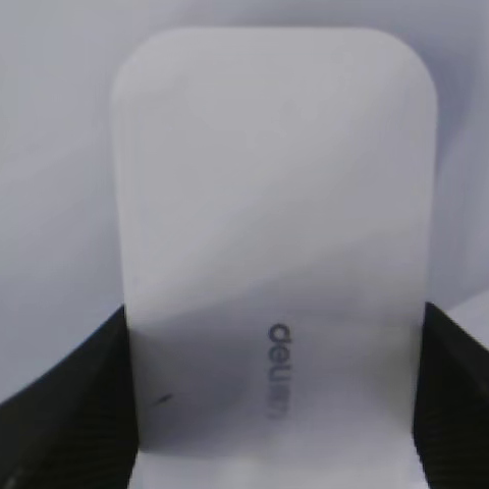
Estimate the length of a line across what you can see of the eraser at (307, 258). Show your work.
Real size ~ 6.0 cm
Edge pixels: (121, 258), (426, 258)
Size in the image = 426 - 121 = 305 px
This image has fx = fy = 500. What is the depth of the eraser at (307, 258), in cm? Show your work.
Distance = focal length * real size / size in the image = 500 * 6.0 / 305 = 9.8 cm
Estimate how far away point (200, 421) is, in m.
0.108
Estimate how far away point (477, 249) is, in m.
0.142
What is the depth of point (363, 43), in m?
0.091
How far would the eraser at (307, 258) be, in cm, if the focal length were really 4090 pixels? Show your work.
Distance = focal length * real size / size in the image = 4090 * 6.0 / 305 = 80.5 cm
